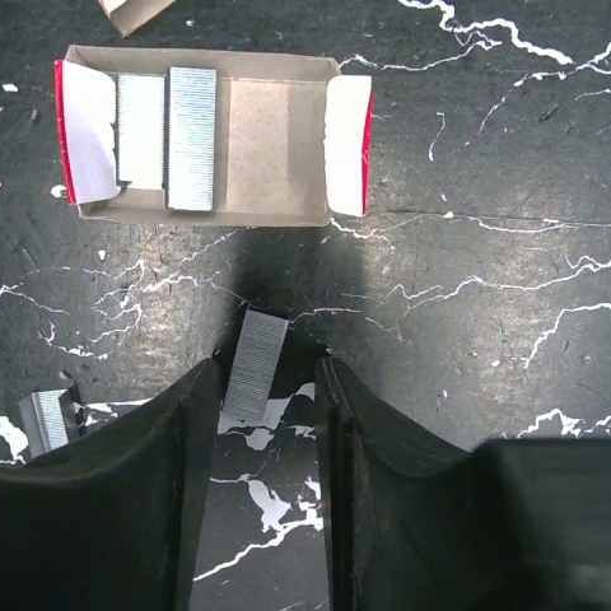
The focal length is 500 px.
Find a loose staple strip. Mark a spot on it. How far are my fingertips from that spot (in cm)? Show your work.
Where the fingertips would meet: at (267, 366), depth ≈ 14.9 cm
Loose staple strip: at (252, 368), depth ≈ 15.3 cm
Ahead = object depth - fingertip depth = 15.3 - 14.9 = 0.4 cm
Right of the fingertips ≈ -0.5 cm
Down from the fingertips ≈ 0.1 cm
Distance = √(ahead² + right² + down²) = √(0.4² + (-0.5)² + 0.1²) = 0.6 cm
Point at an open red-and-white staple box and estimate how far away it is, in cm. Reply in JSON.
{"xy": [211, 134], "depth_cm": 13.1}
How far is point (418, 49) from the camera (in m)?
0.135
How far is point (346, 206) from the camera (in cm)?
12.8
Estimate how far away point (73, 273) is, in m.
0.147
